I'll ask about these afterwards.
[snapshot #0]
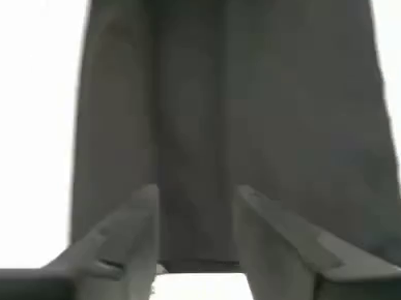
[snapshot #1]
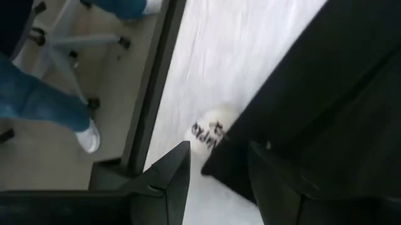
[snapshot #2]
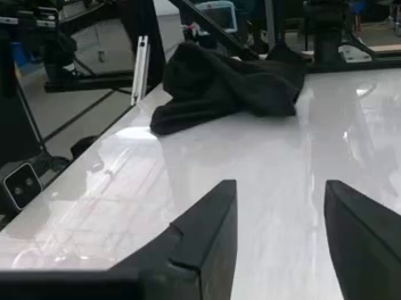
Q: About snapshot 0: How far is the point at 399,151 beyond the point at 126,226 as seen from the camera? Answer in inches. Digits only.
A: 6.4
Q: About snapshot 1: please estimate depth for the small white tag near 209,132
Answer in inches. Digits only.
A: 4.9
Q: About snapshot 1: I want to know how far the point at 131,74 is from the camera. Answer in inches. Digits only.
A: 35.6
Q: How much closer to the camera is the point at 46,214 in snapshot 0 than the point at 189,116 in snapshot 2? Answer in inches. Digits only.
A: 14.9
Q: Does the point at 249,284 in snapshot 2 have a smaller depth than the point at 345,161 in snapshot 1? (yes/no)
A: no
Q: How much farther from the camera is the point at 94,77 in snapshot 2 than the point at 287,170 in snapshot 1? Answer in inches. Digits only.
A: 31.1
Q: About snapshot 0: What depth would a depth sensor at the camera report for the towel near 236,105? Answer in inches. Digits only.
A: 9.2
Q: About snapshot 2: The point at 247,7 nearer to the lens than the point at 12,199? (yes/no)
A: no
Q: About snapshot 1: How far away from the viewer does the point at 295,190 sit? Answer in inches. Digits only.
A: 2.4
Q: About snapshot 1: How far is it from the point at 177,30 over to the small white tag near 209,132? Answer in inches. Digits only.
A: 2.8
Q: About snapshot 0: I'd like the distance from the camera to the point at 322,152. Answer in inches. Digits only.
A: 9.1
